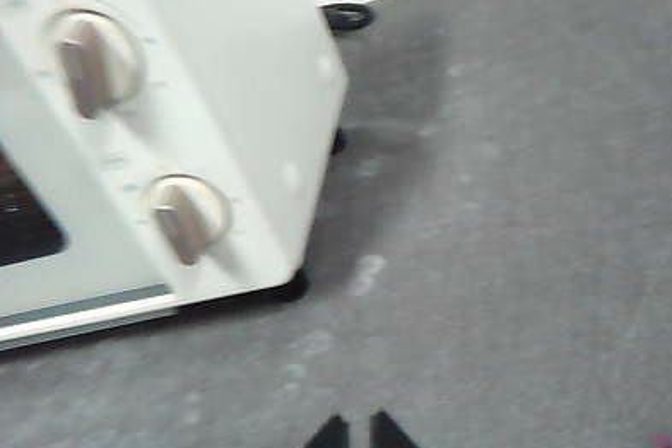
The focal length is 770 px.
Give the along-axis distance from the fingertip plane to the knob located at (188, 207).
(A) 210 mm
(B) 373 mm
(A) 210 mm
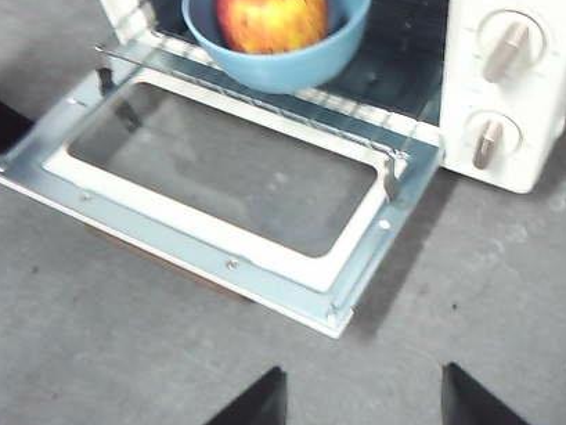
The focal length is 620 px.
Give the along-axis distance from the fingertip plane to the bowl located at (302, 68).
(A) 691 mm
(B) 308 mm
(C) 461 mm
(B) 308 mm
